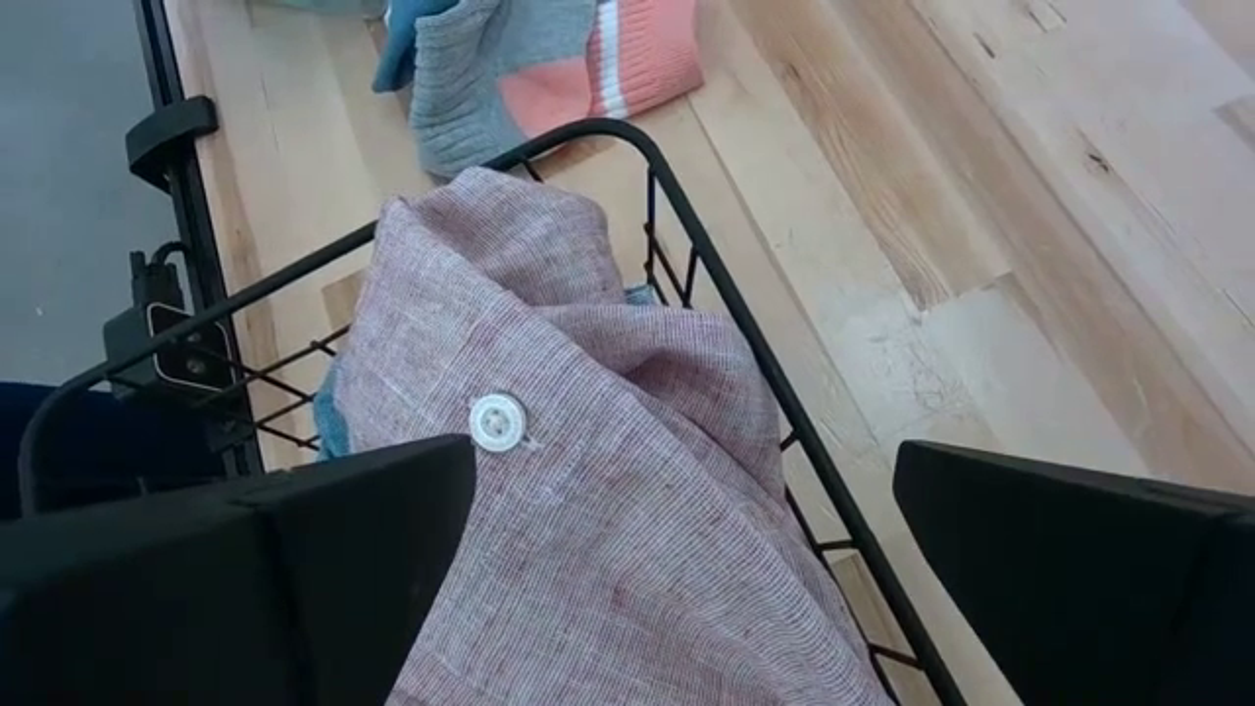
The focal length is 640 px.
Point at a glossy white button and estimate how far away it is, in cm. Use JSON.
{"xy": [499, 418], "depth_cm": 14.3}
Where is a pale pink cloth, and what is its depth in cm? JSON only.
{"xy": [638, 591], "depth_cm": 14.9}
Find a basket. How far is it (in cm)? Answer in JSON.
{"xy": [228, 424], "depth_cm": 33.4}
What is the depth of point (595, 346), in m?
0.16
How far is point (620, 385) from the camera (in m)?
0.14
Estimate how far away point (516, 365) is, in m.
0.14
